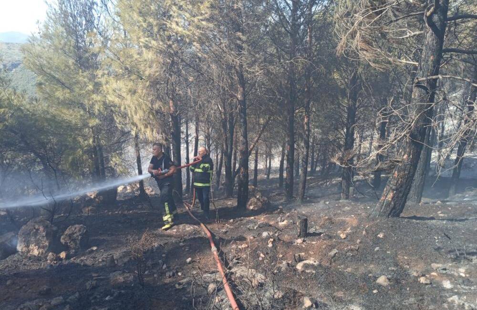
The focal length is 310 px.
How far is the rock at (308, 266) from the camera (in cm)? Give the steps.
Edges: (296, 265), (317, 266)
Real size ≈ 35.0 cm
Apparent size = sqrt((317 - 296)^2 + (266 - 265)^2) = 21 px
Distance = focal length * real size / apparent size = 310 * 35.0 / 21 = 516.7 cm
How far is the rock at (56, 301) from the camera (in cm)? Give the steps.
Edges: (50, 304), (64, 299)
Real size ≈ 20.5 cm
Apparent size = sqrt((64 - 50)^2 + (304 - 299)^2) = 15 px
Distance = focal length * real size / apparent size = 310 * 20.5 / 15 = 423.7 cm
